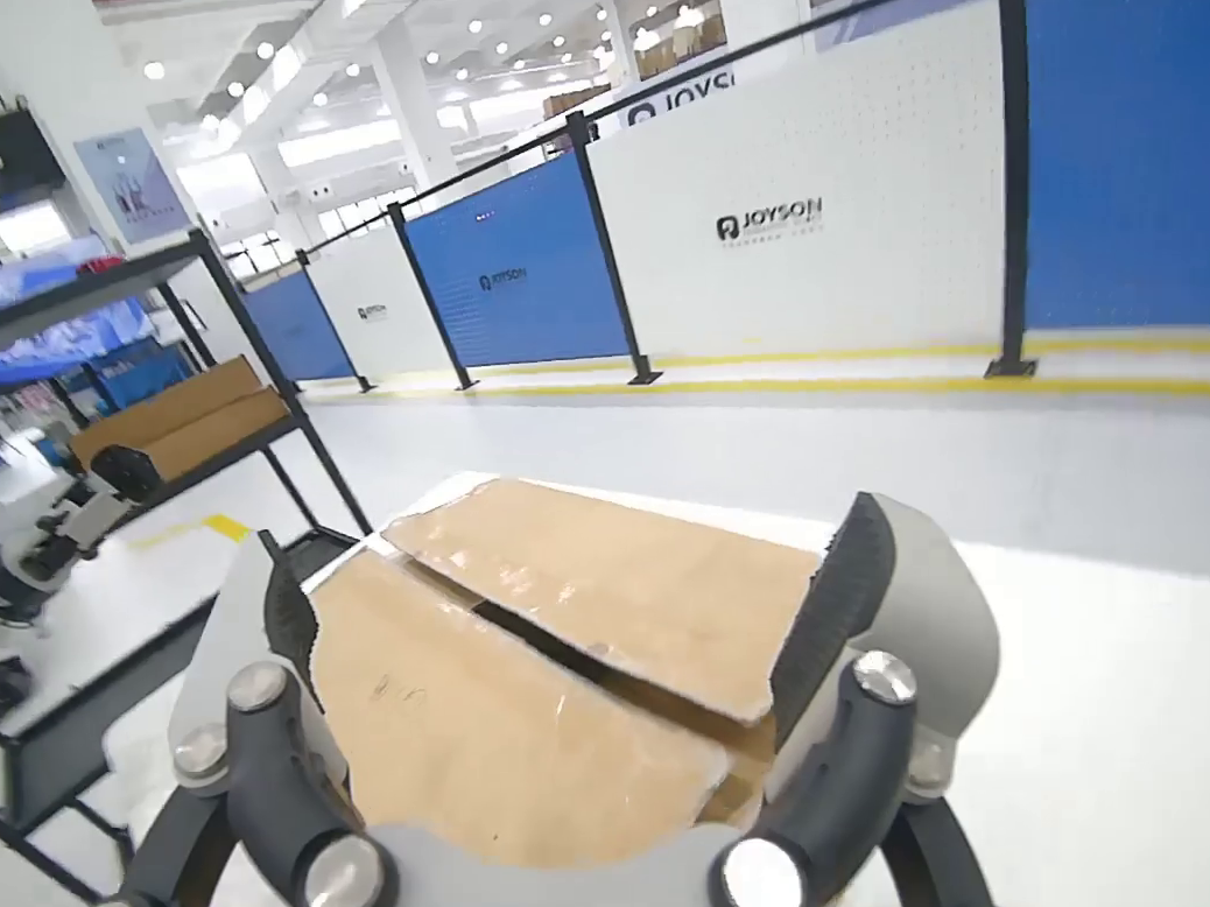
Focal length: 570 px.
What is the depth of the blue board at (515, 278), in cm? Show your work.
Actual size ≈ 91.2 cm
Edge pixels: (489, 187), (539, 361)
Apparent size = √((539 - 489)² + (361 - 187)²) = 181 px
Depth = focal length · actual size / apparent size = 570 · 91.2 / 181 = 287.2 cm
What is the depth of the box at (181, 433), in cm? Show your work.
Actual size ≈ 13.7 cm
Edge pixels: (162, 392), (197, 466)
Apparent size = √((197 - 162)² + (466 - 392)²) = 82 px
Depth = focal length · actual size / apparent size = 570 · 13.7 / 82 = 95.2 cm
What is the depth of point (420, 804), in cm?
23.7
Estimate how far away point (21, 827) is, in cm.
76.4
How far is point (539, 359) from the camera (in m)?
3.17
